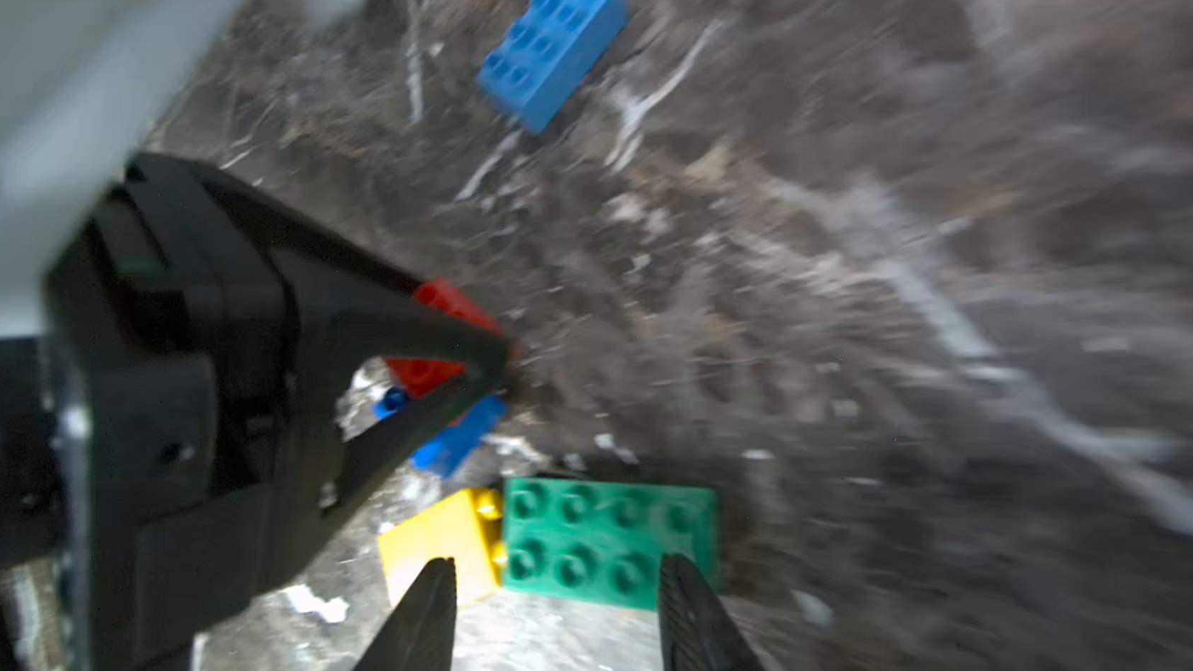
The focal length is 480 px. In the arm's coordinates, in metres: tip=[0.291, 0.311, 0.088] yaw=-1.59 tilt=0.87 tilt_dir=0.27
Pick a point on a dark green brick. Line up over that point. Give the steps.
Dark green brick: at (591, 537)
Going straight down, the gripper lands at: (609, 552)
Error right in the picture ≈ -0.006 m
Error up in the picture ≈ 0.004 m
Picture right, in the arm's axes = (cos(yaw), sin(yaw)) = (cos(-1.59), sin(-1.59)) = (-0.019, -1.000)
Picture up, in the arm's axes = (-sin(yaw), cos(yaw)) = (1.000, -0.019)
Move = error right × picture right + error up × picture up = -0.006 × (-0.019, -1.000) + 0.004 × (1.000, -0.019) = (0.004, 0.006) m
New position = tip + move = (0.291, 0.311) + (0.004, 0.006) = (0.295, 0.317) m
Distance to move = √(0.004² + 0.006²) = 0.007 m
Lined up before moving (within 0.02 m)? 0.007 < 0.02, so yes
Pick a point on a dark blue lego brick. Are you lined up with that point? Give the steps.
Dark blue lego brick: at (464, 439)
Going straight down, the gripper lands at: (609, 552)
Error right in the picture ≈ -0.049 m
Error up in the picture ≈ 0.032 m
Picture right, in the arm's axes = (cos(yaw), sin(yaw)) = (cos(-1.59), sin(-1.59)) = (-0.019, -1.000)
Picture up, in the arm's axes = (-sin(yaw), cos(yaw)) = (1.000, -0.019)
Move = error right × picture right + error up × picture up = -0.049 × (-0.019, -1.000) + 0.032 × (1.000, -0.019) = (0.033, 0.048) m
New position = tip + move = (0.291, 0.311) + (0.033, 0.048) = (0.324, 0.359) m
Distance to move = √(0.033² + 0.048²) = 0.058 m
Lined up (within 0.02 m)? 0.058 ≥ 0.02, so no
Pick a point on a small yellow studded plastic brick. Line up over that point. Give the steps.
Small yellow studded plastic brick: at (454, 528)
Going straight down, the gripper lands at: (609, 552)
Error right in the picture ≈ -0.056 m
Error up in the picture ≈ 0.005 m
Picture right, in the arm's axes = (cos(yaw), sin(yaw)) = (cos(-1.59), sin(-1.59)) = (-0.019, -1.000)
Picture up, in the arm's axes = (-sin(yaw), cos(yaw)) = (1.000, -0.019)
Move = error right × picture right + error up × picture up = -0.056 × (-0.019, -1.000) + 0.005 × (1.000, -0.019) = (0.006, 0.056) m
New position = tip + move = (0.291, 0.311) + (0.006, 0.056) = (0.297, 0.367) m
Distance to move = √(0.006² + 0.056²) = 0.056 m
Lined up before moving (within 0.02 m)? 0.056 ≥ 0.02, so no
